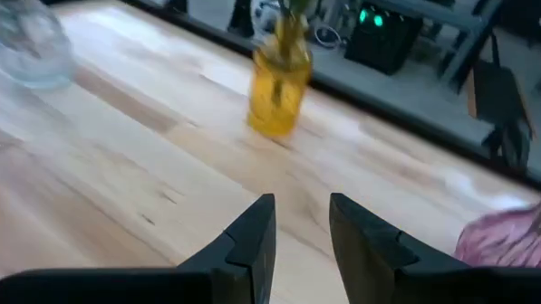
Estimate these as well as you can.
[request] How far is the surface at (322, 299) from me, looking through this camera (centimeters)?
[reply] It's roughly 22.5cm from the lens.
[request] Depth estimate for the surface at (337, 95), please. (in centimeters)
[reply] Estimated at 44.3cm.
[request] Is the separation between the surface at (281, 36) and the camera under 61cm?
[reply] yes
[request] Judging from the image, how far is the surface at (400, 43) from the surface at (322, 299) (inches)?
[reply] Roughly 101.8in.
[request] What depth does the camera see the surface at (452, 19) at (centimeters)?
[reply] It's 230.5cm away.
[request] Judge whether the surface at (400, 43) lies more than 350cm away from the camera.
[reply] no
